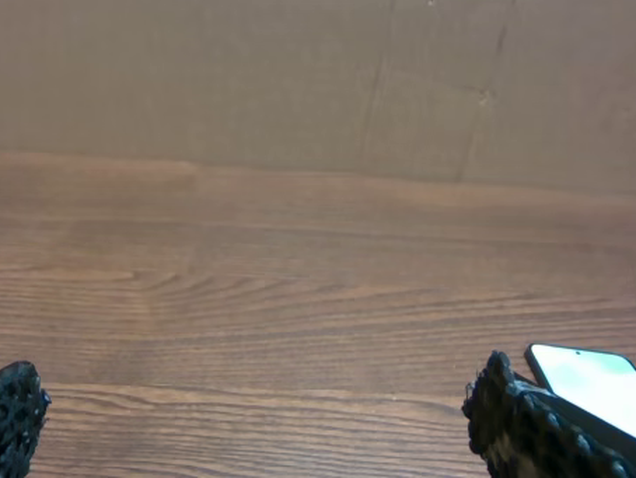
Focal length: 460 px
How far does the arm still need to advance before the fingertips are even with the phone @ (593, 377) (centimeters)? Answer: 17.2 cm
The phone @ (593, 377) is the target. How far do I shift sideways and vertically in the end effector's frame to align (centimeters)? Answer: 23.5 cm right; 16.7 cm down
